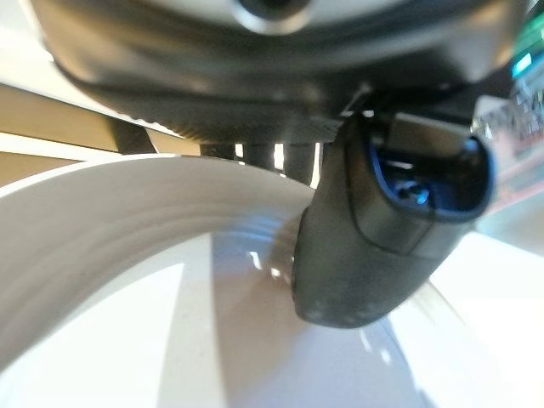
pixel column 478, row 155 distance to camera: 55 millimetres.
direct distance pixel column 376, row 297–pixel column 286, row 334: 36 millimetres.
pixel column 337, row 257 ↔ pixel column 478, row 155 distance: 39 millimetres.
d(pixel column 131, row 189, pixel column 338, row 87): 58 millimetres.
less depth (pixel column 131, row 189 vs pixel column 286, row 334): Pixel column 131, row 189.
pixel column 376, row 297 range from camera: 75 millimetres.
